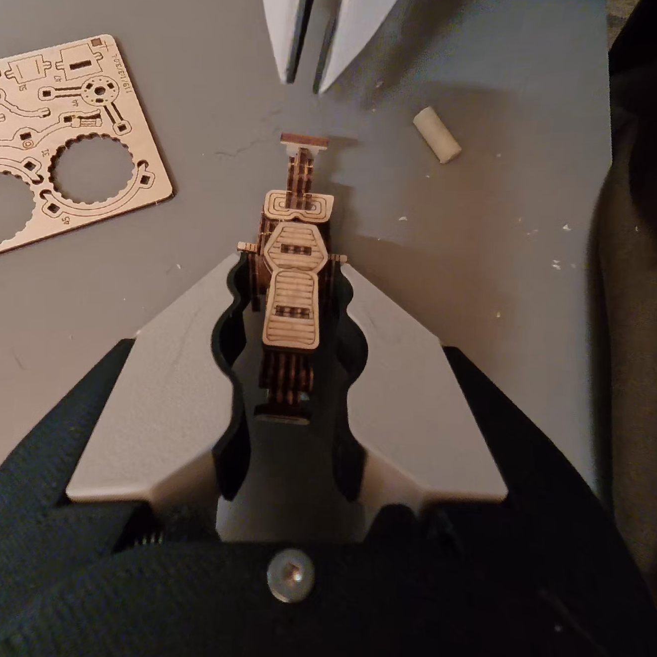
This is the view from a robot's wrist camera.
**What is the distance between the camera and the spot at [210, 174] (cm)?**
Approx. 16.6 centimetres

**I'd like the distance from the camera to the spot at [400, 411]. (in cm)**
Approx. 8.0 centimetres

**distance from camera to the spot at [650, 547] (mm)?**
Approx. 138 millimetres

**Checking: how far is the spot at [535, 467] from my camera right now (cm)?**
Approx. 7.2 centimetres

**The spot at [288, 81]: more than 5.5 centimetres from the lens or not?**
Yes

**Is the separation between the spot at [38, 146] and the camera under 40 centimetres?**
Yes

